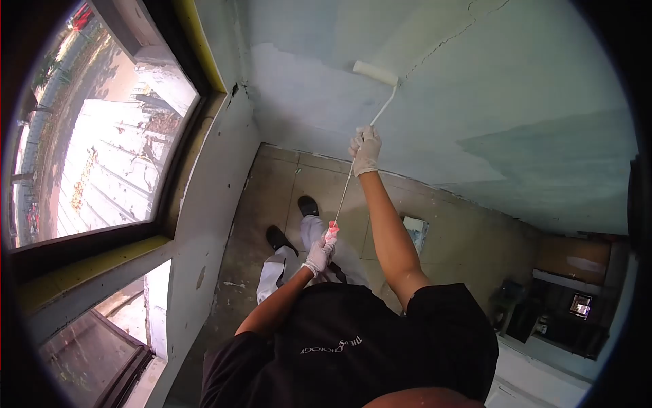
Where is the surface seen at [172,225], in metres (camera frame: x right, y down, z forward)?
(-0.485, 0.054, 0.526)

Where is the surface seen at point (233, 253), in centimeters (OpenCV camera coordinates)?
(-65.7, 32.2, 136.0)

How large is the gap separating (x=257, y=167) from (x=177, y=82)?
2.683ft

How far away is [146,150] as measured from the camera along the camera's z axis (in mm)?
1351

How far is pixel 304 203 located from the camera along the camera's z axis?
1.45 meters

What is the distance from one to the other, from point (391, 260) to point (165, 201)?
25.62 inches

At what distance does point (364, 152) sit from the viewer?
47.2 cm

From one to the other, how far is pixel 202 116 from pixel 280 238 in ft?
3.20

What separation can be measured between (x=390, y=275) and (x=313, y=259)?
0.23 meters

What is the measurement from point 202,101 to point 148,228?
0.43 meters

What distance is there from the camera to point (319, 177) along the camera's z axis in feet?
4.92

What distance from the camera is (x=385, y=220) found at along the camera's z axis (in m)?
0.45

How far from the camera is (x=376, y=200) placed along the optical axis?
0.47 meters

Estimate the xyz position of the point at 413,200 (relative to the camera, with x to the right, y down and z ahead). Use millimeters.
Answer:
(743, -62, 1666)

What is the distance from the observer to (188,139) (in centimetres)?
52.3

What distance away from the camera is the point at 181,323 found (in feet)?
2.28

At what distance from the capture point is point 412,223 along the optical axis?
5.427 feet

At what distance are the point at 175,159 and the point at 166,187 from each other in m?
0.09
